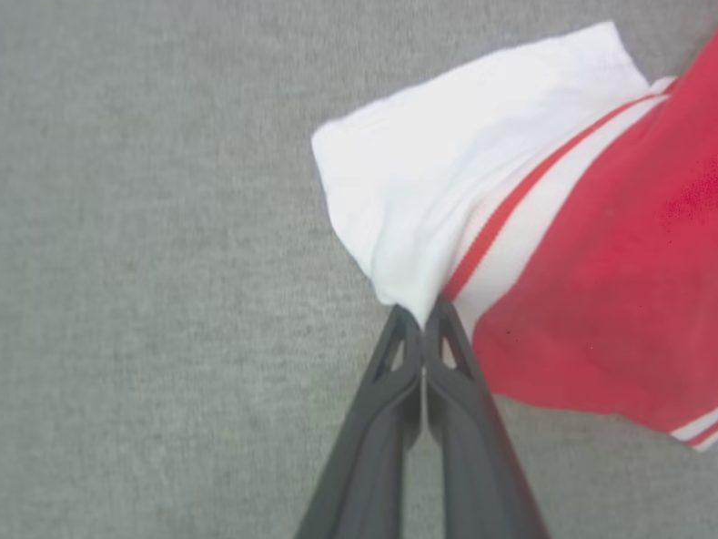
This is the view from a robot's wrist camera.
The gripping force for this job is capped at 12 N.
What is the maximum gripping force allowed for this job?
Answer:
12 N
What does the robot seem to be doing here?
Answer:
It seems to be handling a piece of clothing or cloth, perhaps to fold or straighten it.
I want the one farther from the camera, the spot at pixel [647, 118] or the spot at pixel [259, 133].
Answer:
The spot at pixel [259, 133].
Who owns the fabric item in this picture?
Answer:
Can't tell from the photo
Less than 9 cm from the camera: is that where the white sleeve at [448, 163] is?
Answer:
No.
What is the Euclidean distance between the spot at pixel [647, 118] and the white sleeve at [448, 163]? [cm]
Answer:
7.6 cm.
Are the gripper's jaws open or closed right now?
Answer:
Closed, or nearly so
The spot at pixel [243, 193] or the spot at pixel [149, 50]: which one is farther away from the camera?
Answer:
The spot at pixel [149, 50].
